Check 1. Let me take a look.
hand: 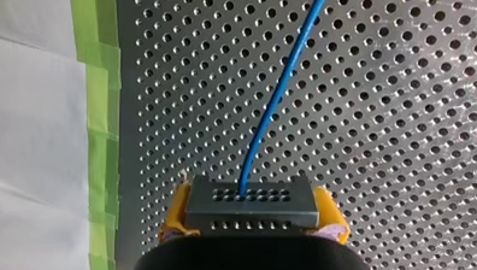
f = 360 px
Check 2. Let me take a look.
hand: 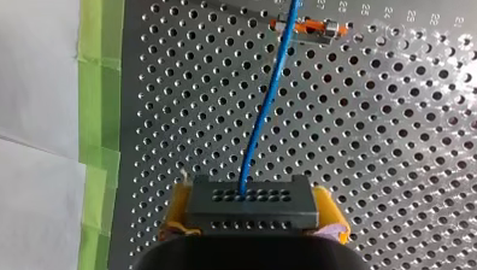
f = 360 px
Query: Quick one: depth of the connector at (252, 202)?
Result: 115 mm
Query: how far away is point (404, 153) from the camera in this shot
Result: 352 mm
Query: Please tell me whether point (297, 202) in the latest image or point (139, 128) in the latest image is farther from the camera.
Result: point (139, 128) in the latest image
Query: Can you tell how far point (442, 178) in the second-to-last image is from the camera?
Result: 365 mm
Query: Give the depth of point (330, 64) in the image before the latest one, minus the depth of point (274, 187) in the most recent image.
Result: 220 mm
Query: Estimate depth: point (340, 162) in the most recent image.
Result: 367 mm
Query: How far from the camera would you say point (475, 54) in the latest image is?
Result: 320 mm
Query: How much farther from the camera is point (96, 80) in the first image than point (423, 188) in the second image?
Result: 54 mm
